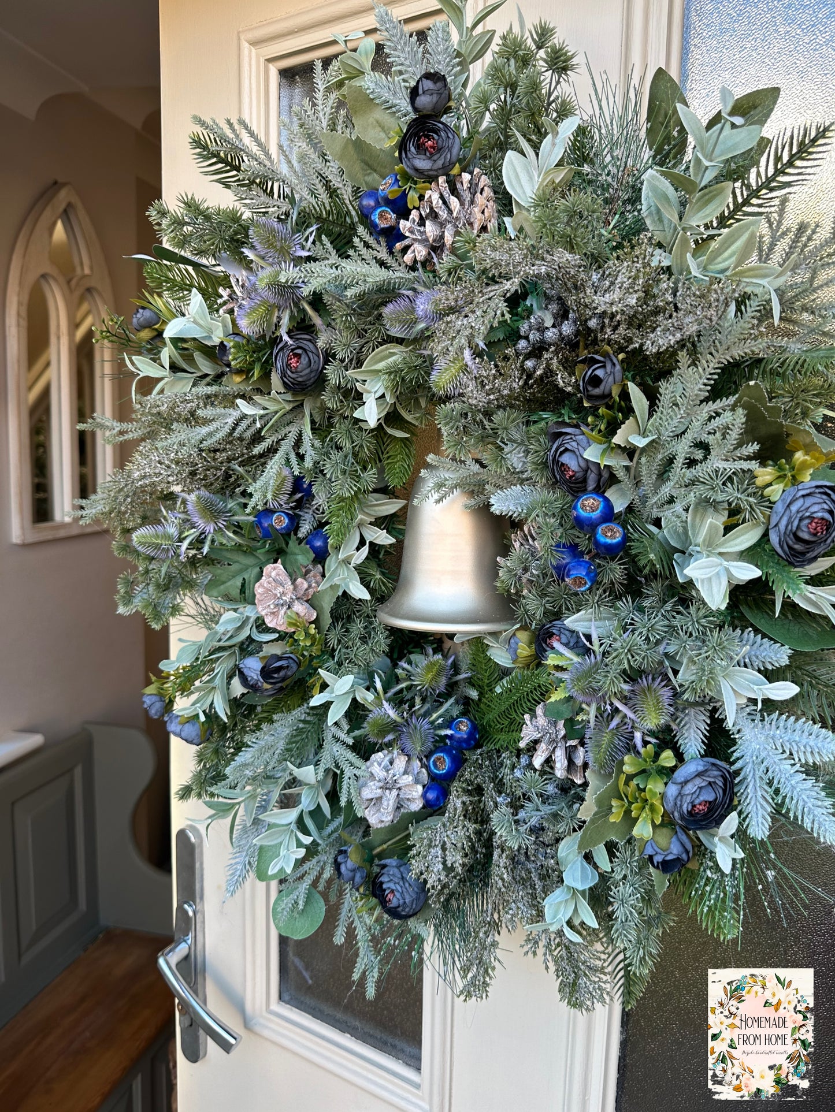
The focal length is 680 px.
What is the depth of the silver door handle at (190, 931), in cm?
99.5
